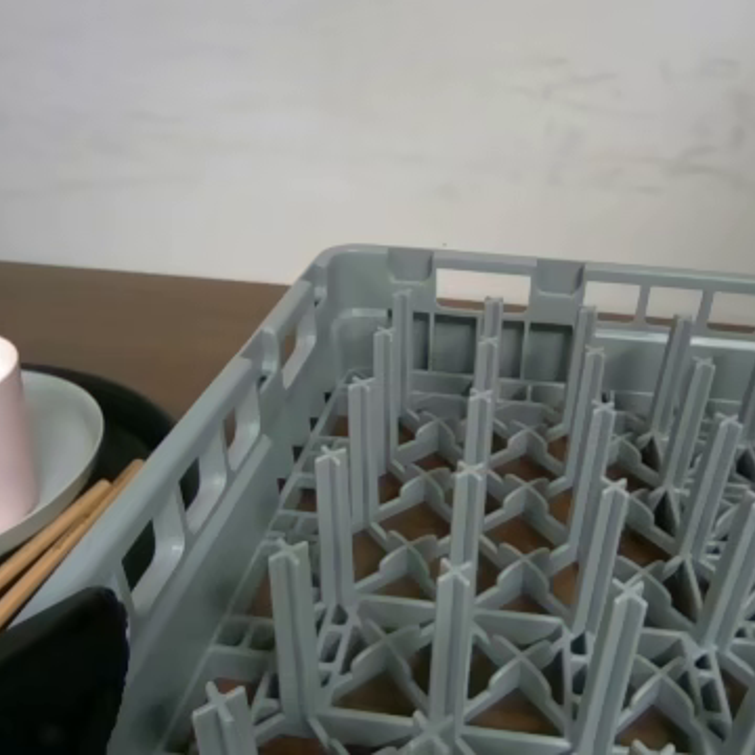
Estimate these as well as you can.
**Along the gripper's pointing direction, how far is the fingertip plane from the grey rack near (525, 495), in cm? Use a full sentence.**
The approach depth from the fingertips to the grey rack near (525, 495) is about 21.8 centimetres.

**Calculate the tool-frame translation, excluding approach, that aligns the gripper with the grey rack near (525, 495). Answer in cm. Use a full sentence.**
The alignment correction needed for the grey rack near (525, 495) in gripper coordinates is 3.8 centimetres to the right and 12.8 centimetres down.

